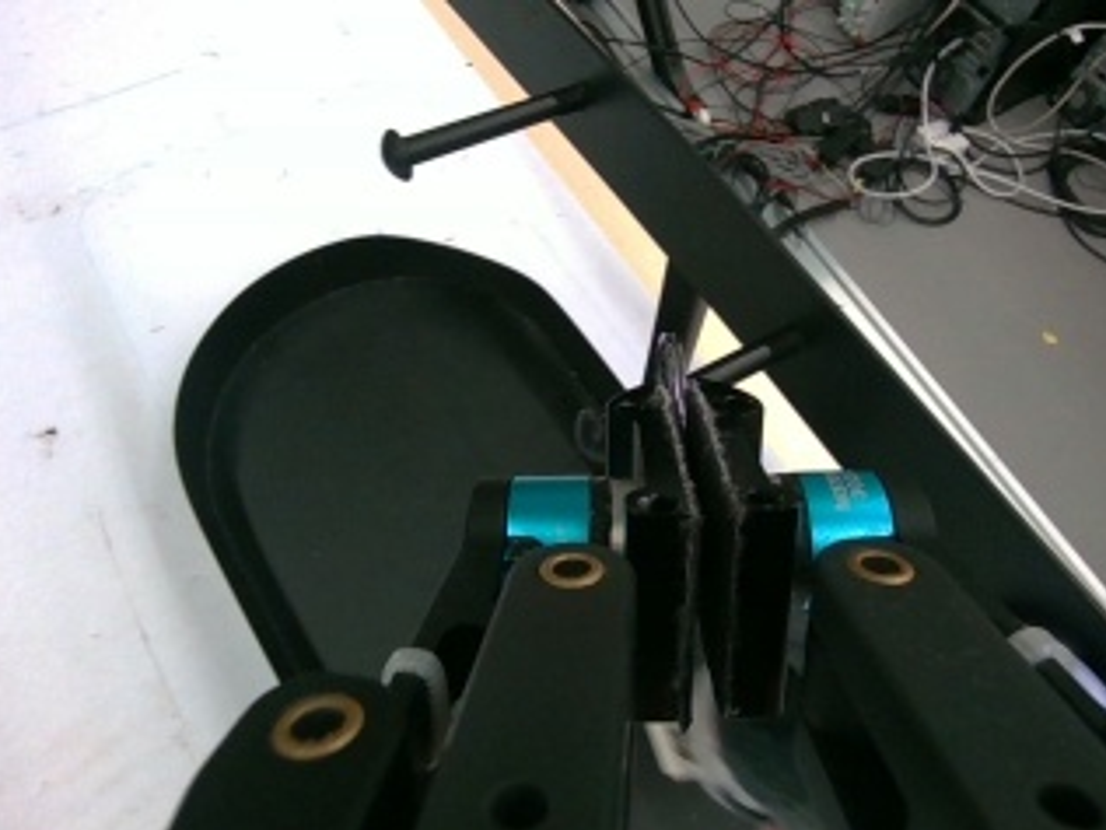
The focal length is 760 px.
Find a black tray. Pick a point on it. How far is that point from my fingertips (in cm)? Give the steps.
Where the fingertips would meet: pixel (657, 464), depth ≈ 11.2 cm
Black tray: pixel (393, 372), depth ≈ 31.9 cm
Ahead = object depth - fingertip depth = 31.9 - 11.2 = 20.7 cm
Right of the fingertips ≈ -9.4 cm
Down from the fingertips ≈ -2.6 cm
Total distance = sqrt(ahead^2 + right^2 + down^2) = sqrt(20.7^2 + (-9.4)^2 + (-2.6)^2) = 22.9 cm
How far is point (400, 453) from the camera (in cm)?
30.4
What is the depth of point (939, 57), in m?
1.335
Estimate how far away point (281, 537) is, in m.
0.286
